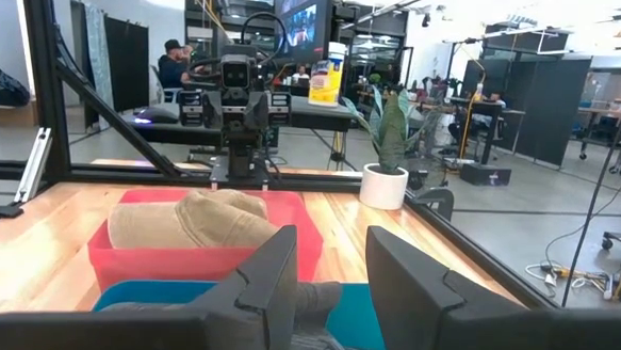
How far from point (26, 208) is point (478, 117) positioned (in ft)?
13.452

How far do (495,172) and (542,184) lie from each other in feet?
2.762

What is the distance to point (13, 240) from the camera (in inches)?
18.27

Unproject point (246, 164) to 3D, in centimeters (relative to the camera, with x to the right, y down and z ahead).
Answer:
(-13.8, -2.2, 74.4)

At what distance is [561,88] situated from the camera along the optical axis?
452.6 centimetres

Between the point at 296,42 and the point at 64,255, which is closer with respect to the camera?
the point at 64,255

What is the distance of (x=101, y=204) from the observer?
60.2 cm

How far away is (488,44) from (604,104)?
1.638 metres

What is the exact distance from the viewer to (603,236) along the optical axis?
9.098 ft

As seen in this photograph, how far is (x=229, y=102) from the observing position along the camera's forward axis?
577 millimetres

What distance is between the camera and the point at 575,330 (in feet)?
0.121

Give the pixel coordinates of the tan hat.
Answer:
(194,221)

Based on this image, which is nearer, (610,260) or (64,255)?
(64,255)

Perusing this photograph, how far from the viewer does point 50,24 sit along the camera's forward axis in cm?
59.0

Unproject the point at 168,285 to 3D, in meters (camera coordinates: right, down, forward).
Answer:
(-0.126, 0.098, 0.303)

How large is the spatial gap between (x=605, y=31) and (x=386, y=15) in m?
2.713

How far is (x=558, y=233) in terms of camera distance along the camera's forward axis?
2.897 meters

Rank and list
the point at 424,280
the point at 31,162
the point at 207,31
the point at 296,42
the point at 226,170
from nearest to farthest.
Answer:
the point at 424,280 → the point at 31,162 → the point at 226,170 → the point at 296,42 → the point at 207,31
